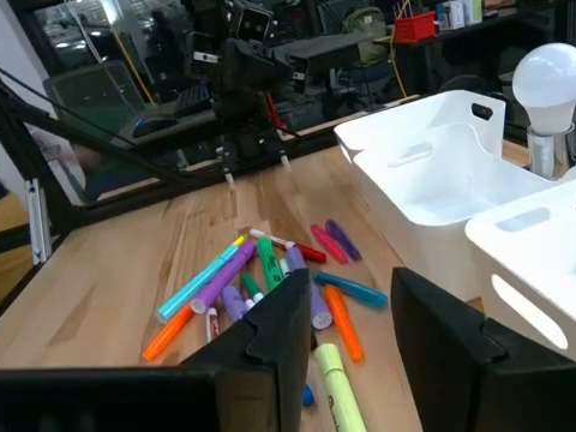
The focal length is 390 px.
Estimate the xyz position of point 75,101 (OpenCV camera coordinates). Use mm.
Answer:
(-1332, -720, 2537)

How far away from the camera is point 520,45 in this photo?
2784 mm

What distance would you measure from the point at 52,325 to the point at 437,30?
97.66 inches

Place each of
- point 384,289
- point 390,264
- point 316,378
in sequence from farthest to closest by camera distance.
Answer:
point 390,264 > point 384,289 > point 316,378

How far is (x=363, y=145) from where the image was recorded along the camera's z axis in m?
0.56

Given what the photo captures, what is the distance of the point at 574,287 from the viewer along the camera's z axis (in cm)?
27.4

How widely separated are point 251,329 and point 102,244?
64.3cm

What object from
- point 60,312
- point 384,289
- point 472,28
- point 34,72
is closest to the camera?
point 384,289

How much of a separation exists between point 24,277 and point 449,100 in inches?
26.74

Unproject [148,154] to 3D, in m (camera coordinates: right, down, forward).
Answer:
(-0.299, -0.133, 0.862)

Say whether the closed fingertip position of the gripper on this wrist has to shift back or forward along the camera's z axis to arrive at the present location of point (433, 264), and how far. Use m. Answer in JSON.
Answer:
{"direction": "forward", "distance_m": 0.178}

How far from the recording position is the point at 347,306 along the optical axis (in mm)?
338

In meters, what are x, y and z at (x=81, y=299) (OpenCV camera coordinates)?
(-0.254, 0.103, 0.497)

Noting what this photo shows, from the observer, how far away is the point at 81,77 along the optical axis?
2.53 m

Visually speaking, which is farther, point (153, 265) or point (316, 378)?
point (153, 265)

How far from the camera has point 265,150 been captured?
2.404ft

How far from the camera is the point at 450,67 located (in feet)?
9.02

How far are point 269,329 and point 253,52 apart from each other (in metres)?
0.55

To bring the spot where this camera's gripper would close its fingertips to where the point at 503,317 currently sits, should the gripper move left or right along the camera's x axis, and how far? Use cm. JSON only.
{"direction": "right", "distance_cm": 11.8}

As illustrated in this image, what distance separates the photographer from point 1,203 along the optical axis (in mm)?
822

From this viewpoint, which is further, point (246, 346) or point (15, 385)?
point (246, 346)

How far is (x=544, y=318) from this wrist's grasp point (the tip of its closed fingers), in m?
0.16

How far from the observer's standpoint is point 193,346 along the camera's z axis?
355 millimetres

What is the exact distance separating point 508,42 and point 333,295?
3200 millimetres

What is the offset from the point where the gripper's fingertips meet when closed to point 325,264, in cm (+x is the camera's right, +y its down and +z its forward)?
(2.1, 3.2, 29.7)

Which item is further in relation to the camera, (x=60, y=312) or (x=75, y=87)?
(x=75, y=87)

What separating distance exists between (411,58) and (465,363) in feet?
9.15
